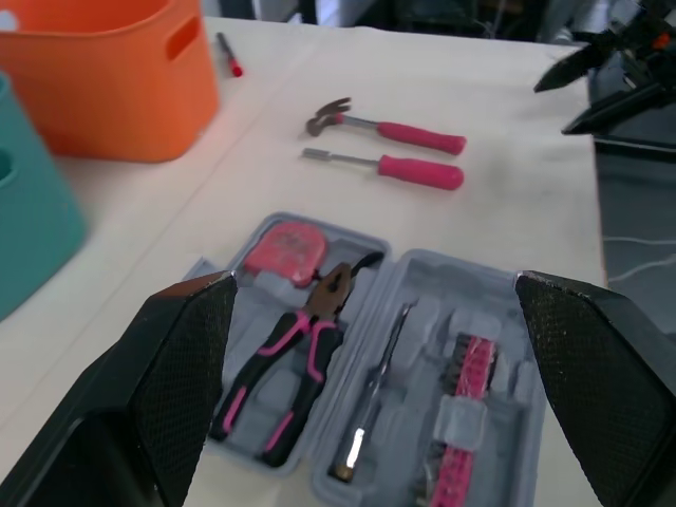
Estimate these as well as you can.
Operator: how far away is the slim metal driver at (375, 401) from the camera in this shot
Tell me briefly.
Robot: The distance between the lens and the slim metal driver at (375, 401) is 10.6 inches.
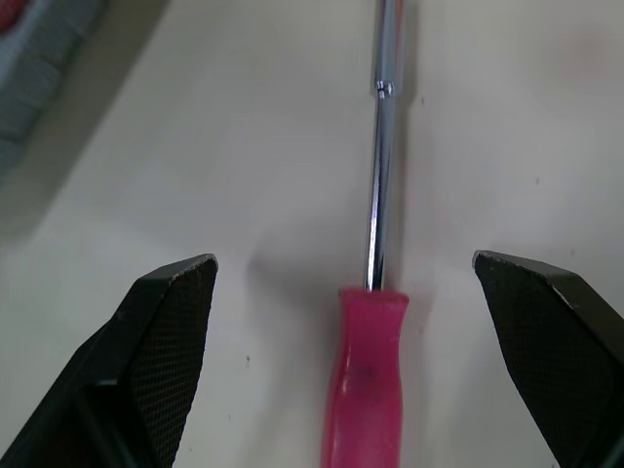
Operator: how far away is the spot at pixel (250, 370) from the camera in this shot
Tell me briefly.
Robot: The distance between the lens and the spot at pixel (250, 370) is 4.3 inches.
